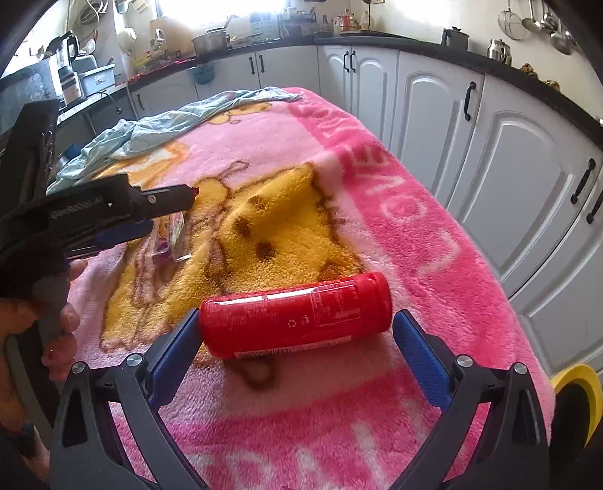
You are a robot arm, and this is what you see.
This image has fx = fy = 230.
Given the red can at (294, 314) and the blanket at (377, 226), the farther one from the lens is the blanket.
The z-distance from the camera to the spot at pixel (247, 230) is 6.5 in.
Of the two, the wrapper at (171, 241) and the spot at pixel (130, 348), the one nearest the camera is the spot at pixel (130, 348).
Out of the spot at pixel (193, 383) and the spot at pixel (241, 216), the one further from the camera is the spot at pixel (241, 216).
